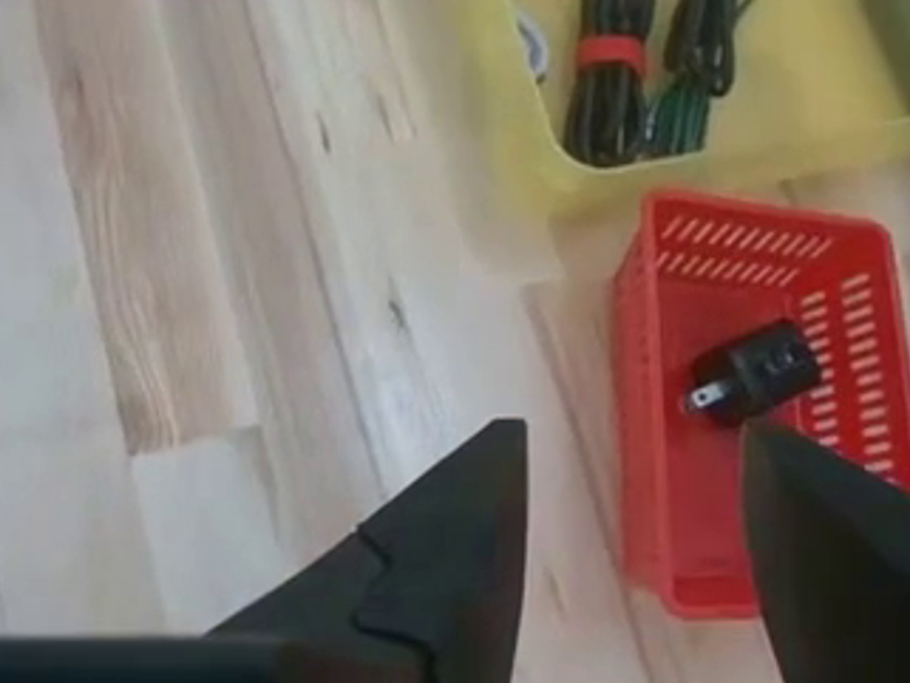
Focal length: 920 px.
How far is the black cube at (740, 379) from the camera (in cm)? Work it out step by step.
Real span ≈ 5.6 cm
Edges: (685, 404), (809, 349)
Span in the image = √((809 − 685)² + (404 − 349)²) = 136 px
Distance from the camera = focal length × real span ÷ span in the image = 920 × 5.6 ÷ 136 = 37.9 cm
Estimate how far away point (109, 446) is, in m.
0.305
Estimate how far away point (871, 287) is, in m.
0.378
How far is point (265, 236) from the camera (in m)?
0.346
